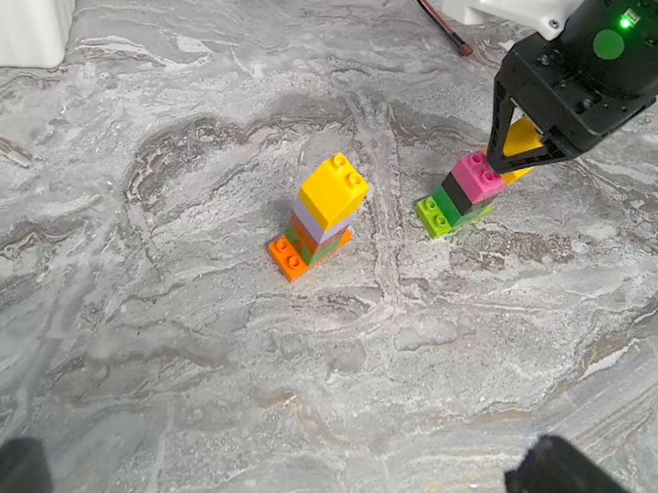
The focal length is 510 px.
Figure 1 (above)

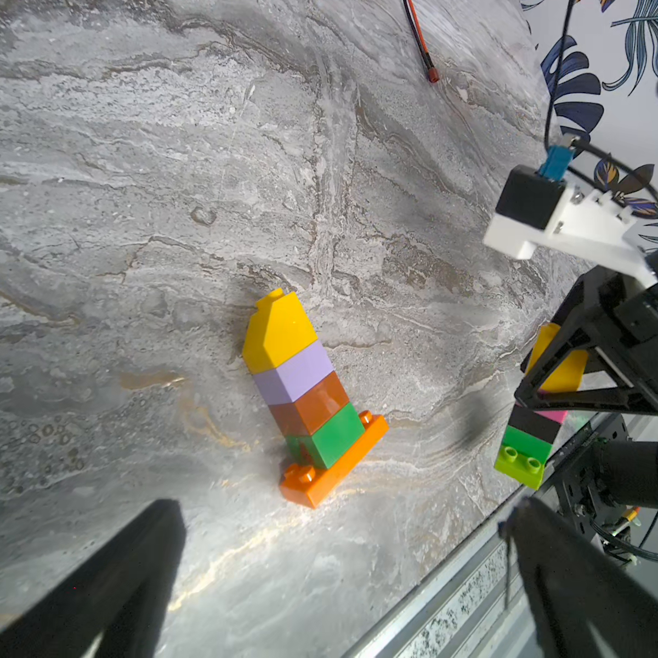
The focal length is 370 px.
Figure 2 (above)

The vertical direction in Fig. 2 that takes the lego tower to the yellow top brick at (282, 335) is up.
